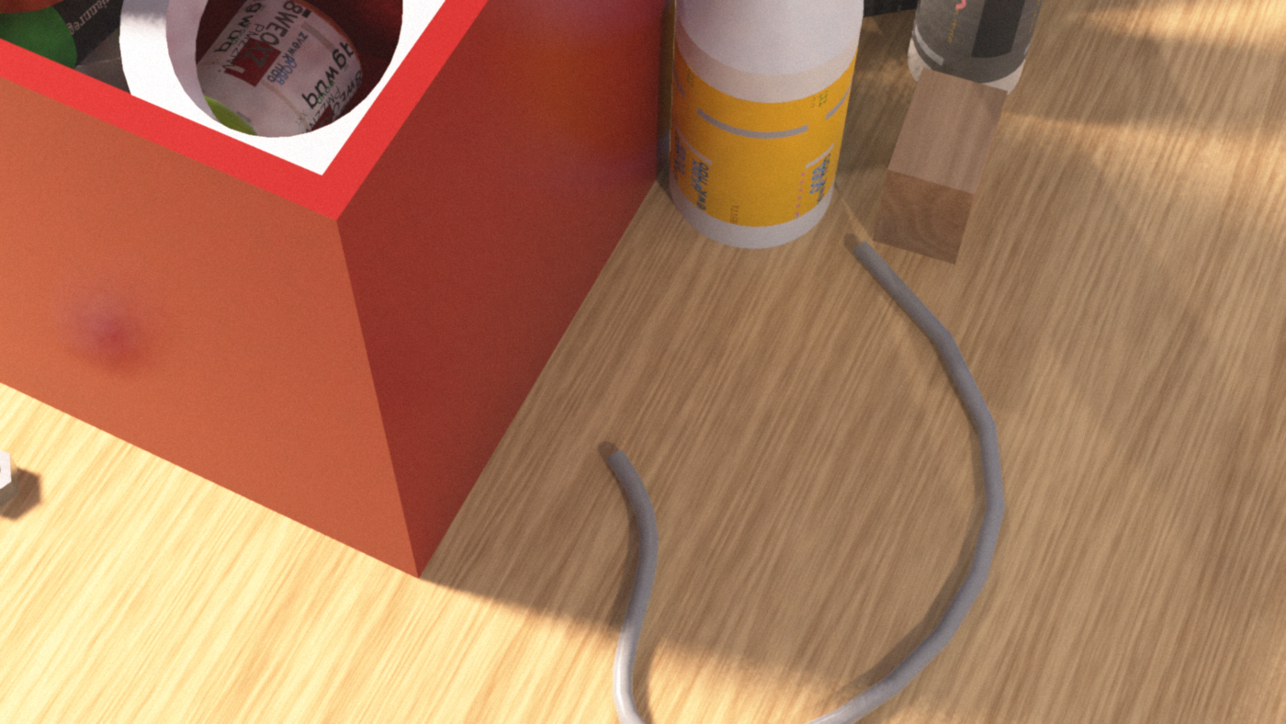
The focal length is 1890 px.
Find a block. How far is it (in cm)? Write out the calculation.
Location: (938, 165)
Edges: (912, 251), (962, 79)
Size in the image = sqrt((962 - 912)^2 + (251 - 79)^2) = 179 px
True size: about 6.7 cm
Distance = focal length * true size / size in the image = 1890 * 6.7 / 179 = 70.7 cm
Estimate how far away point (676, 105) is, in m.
0.682
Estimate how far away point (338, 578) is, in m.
0.652
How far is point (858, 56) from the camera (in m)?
0.769
